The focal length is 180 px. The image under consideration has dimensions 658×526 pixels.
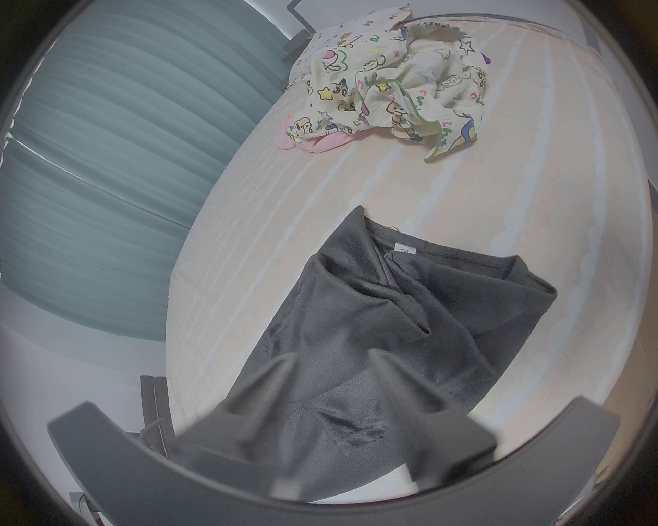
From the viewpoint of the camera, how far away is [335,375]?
0.14 m

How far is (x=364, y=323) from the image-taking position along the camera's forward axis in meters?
0.14

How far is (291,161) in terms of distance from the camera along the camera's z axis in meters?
0.35

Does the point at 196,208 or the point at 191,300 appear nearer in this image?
the point at 191,300

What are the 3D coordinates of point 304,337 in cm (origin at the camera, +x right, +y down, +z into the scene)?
(-2.4, 7.4, 16.9)

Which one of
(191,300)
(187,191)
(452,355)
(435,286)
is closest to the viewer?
(452,355)

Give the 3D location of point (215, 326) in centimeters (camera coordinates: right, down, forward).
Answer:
(-25.0, 14.0, 33.9)

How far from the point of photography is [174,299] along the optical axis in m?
0.79

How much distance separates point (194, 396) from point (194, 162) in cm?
147.8

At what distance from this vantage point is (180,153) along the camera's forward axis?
3.074 feet

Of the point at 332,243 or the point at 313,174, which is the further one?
the point at 313,174

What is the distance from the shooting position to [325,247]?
0.20 m

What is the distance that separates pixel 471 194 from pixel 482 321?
0.11m

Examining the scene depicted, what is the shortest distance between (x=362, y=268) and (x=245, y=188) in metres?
0.48

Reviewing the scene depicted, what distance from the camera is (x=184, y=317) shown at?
0.54 metres

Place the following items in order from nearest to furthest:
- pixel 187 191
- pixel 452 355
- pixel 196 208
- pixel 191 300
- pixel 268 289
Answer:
1. pixel 452 355
2. pixel 268 289
3. pixel 191 300
4. pixel 187 191
5. pixel 196 208

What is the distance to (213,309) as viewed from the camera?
0.36 m

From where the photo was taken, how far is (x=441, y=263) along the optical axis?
132 mm

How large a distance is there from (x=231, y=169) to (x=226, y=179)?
61 mm

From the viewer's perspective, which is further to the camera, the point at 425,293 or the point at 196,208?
the point at 196,208

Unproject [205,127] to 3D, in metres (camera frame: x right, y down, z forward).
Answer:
(-0.905, -0.997, 0.936)

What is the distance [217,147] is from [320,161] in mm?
1352
